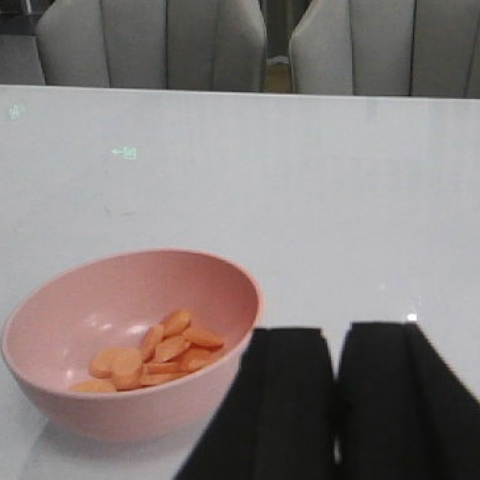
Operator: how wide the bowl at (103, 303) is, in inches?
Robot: 4.9
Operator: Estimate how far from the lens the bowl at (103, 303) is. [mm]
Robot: 391
